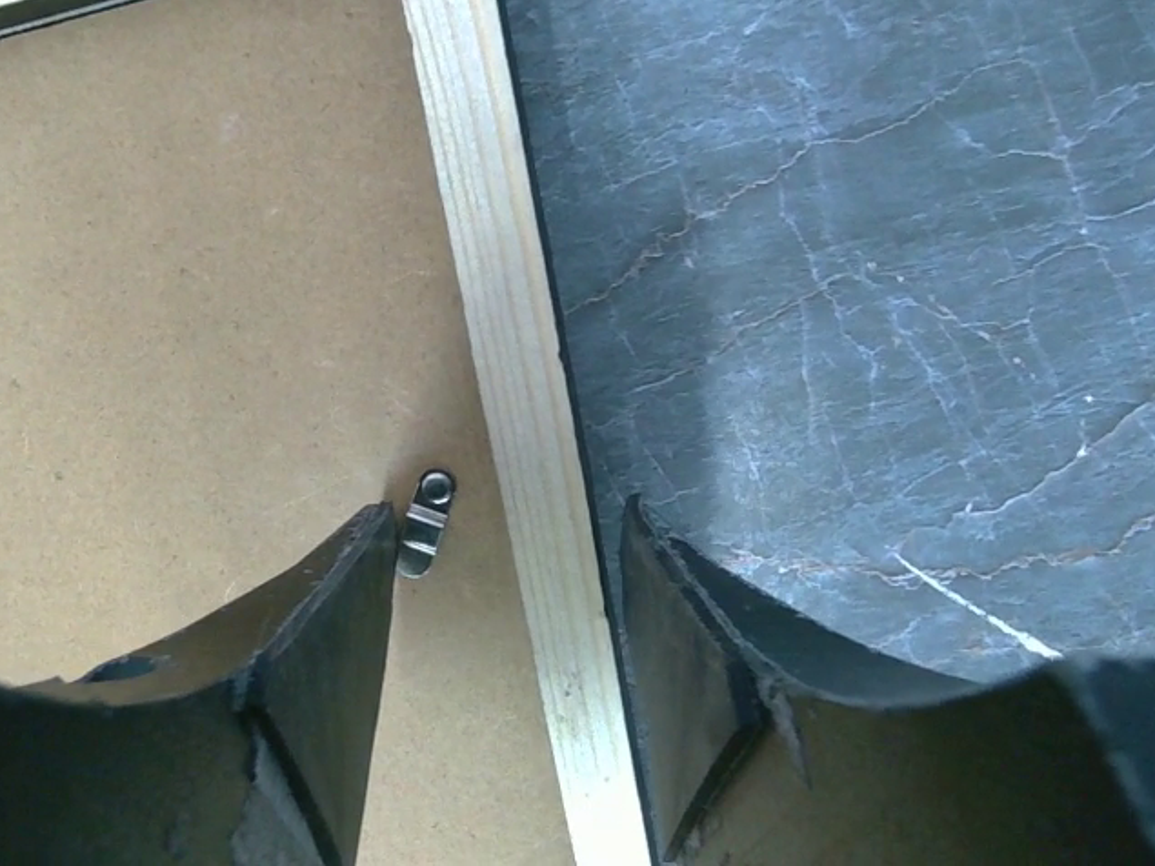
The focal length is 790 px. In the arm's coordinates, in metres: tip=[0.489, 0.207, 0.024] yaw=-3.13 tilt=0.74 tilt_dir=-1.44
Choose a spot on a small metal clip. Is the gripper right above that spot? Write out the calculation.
Small metal clip: pixel (437, 484)
Where the gripper would land: (507, 520)
Error right in the image: about -0.015 m
Error up in the image: about 0.005 m
Image right, in the arm's axes = (cos(yaw), sin(yaw)) = (cos(-3.13), sin(-3.13)) = (-1.000, -0.012)
Image up, in the arm's axes = (-sin(yaw), cos(yaw)) = (0.012, -1.000)
Move = error right * image right + error up * image up = -0.015 * (-1.000, -0.012) + 0.005 * (0.012, -1.000) = (0.015, -0.005) m
Goal = tip + move = (0.489, 0.207) + (0.015, -0.005) = (0.504, 0.202) m
Distance to move = sqrt(0.015^2 + (-0.005)^2) = 0.016 m
Lined up (within 0.02 m)? 0.016 < 0.02, so yes
